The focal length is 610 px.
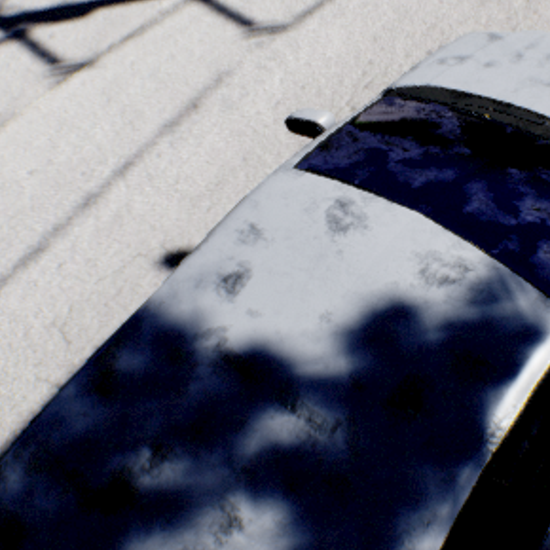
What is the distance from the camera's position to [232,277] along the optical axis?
2.28 m

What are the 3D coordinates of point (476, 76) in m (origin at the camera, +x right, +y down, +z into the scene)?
(1.11, -1.09, 3.09)

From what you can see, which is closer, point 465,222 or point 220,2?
point 465,222

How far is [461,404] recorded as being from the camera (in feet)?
5.96

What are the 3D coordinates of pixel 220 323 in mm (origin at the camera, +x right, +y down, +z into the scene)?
(-162, 151, 2192)

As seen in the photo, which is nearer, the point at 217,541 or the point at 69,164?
the point at 217,541

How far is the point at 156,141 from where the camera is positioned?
491 cm

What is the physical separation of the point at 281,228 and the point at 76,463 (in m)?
1.00

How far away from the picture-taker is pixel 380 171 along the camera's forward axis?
8.15 ft

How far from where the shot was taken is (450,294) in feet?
6.54

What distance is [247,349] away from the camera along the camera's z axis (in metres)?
2.10

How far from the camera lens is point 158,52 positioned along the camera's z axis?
17.7ft

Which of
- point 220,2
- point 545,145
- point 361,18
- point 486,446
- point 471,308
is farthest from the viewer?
point 220,2

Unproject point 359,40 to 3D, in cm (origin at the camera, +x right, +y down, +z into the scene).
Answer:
(72, -199, 489)

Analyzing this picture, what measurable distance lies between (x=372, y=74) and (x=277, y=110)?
817 millimetres

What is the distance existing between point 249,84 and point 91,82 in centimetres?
140

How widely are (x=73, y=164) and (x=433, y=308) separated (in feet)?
12.4

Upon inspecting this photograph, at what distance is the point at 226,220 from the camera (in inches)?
96.9

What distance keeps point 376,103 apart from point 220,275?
1399mm

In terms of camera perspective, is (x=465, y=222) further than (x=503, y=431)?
Yes

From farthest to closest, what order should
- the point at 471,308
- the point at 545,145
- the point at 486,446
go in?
the point at 545,145
the point at 471,308
the point at 486,446

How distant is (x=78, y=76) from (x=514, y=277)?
4.61m

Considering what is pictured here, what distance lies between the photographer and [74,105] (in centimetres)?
532
